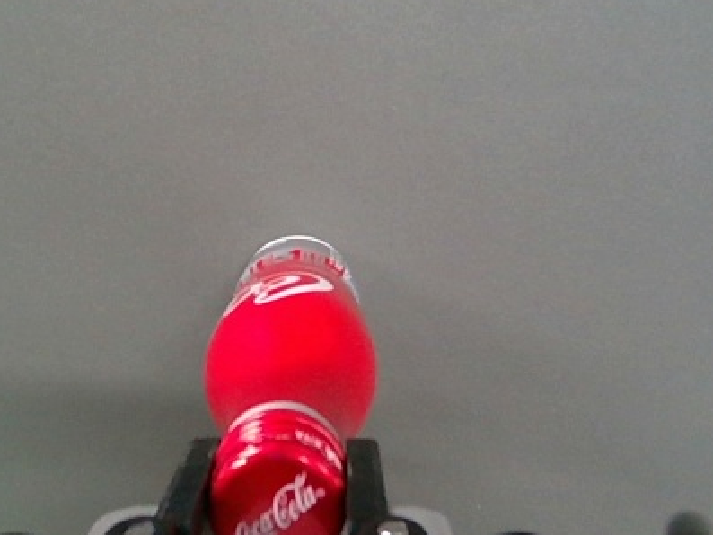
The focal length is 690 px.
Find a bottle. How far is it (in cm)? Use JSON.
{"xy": [291, 363], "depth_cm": 17.4}
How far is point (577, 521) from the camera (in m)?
0.34
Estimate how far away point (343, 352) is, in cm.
18.2
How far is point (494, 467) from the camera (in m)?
0.33
